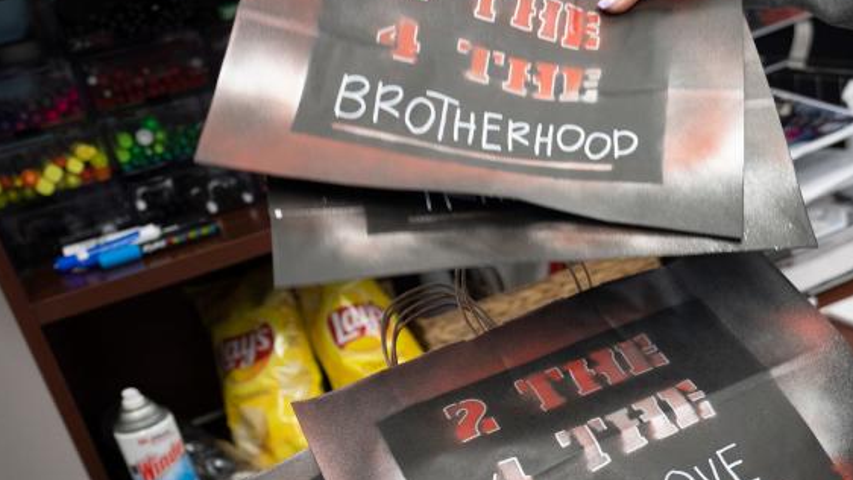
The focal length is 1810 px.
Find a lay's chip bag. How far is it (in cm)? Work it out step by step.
Pixel: (261, 366)
Edge pixels: (248, 275), (276, 462)
Apparent span = √((276 − 248)² + (462 − 275)²) = 189 px
True span ≈ 18.4 cm
Depth = focal length × true span ÷ apparent span = 1810 × 18.4 ÷ 189 = 176.2 cm
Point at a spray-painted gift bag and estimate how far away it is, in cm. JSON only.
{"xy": [606, 468], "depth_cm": 138.1}
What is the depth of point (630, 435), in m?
1.395
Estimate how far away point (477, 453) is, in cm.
138.0
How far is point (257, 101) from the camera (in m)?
1.307
